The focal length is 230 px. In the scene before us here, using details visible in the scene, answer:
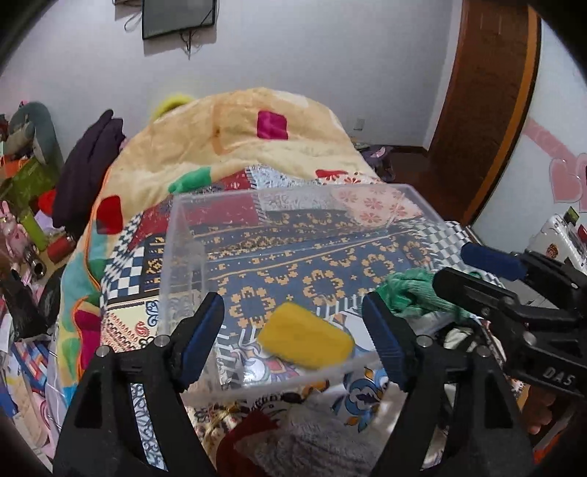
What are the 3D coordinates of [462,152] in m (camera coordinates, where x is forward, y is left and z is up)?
(1.428, -1.442, 0.723)

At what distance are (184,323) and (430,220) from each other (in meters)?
0.235

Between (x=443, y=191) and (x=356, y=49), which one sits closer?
(x=356, y=49)

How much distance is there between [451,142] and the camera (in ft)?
5.002

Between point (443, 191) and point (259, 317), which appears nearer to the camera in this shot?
point (259, 317)

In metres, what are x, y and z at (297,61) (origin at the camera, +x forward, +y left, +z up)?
(1.050, -0.020, 1.046)

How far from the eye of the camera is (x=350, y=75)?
1.196 m

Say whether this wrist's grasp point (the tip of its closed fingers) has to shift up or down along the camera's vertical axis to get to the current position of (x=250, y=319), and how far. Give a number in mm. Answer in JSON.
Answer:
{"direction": "down", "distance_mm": 36}

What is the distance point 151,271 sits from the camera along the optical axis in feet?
0.671

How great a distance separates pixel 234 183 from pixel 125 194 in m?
0.281

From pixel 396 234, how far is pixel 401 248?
0.021m

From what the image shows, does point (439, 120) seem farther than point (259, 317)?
Yes

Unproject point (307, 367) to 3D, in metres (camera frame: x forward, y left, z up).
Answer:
(0.153, -0.011, -0.100)

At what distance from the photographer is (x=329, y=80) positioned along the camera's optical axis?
3.921ft

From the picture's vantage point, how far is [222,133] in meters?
0.488

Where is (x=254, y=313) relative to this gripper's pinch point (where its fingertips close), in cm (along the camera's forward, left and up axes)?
(5.6, 3.5, -3.2)

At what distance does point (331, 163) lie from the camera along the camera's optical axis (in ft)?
1.706

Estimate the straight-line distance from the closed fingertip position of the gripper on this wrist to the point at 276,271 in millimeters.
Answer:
93

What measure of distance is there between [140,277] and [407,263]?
303mm

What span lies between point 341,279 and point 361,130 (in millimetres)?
1670

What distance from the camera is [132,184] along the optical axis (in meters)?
0.405

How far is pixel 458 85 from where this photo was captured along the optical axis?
3.913 feet

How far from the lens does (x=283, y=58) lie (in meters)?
1.012

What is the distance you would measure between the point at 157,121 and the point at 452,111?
2.129 meters

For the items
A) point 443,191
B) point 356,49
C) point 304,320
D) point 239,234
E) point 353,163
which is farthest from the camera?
point 443,191

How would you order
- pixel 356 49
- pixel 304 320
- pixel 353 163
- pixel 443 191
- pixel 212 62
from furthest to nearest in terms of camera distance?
pixel 443 191 → pixel 356 49 → pixel 212 62 → pixel 353 163 → pixel 304 320

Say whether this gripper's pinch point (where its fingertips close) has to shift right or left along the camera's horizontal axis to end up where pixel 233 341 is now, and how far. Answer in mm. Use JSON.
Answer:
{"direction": "left", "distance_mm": 49}
